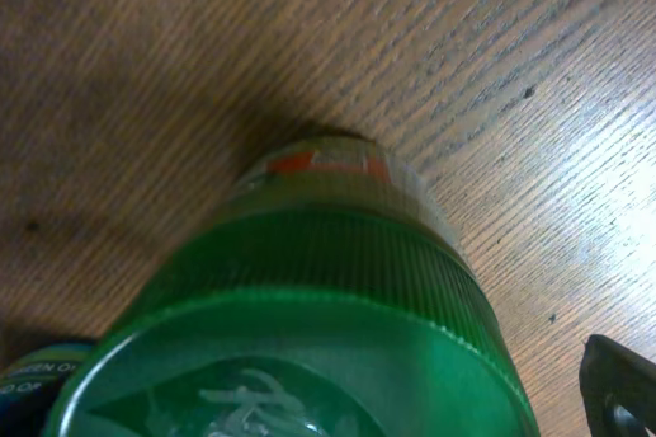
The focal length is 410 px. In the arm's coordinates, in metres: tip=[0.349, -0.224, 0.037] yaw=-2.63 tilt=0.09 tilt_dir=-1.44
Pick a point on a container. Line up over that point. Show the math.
Container: pixel (308, 328)
Spot straight below the gripper: (367, 264)
Error right in the image: about -0.008 m
Error up in the image: about 0.034 m, after correcting for the viewing angle (in raw pixels, the point is below the landing spot)
Image right, in the arm's axes = (cos(yaw), sin(yaw)) = (cos(-2.63), sin(-2.63)) = (-0.872, -0.490)
Image up, in the arm's axes = (-sin(yaw), cos(yaw)) = (0.490, -0.872)
Move = error right * image right + error up * image up = -0.008 * (-0.872, -0.490) + 0.034 * (0.490, -0.872) = (0.024, -0.026) m
New position = tip + move = (0.349, -0.224) + (0.024, -0.026) = (0.373, -0.250) m
Distance to move = sqrt(0.024^2 + (-0.026)^2) = 0.035 m
Lined up before the move (within 0.02 m)? 0.035 >= 0.02, so no
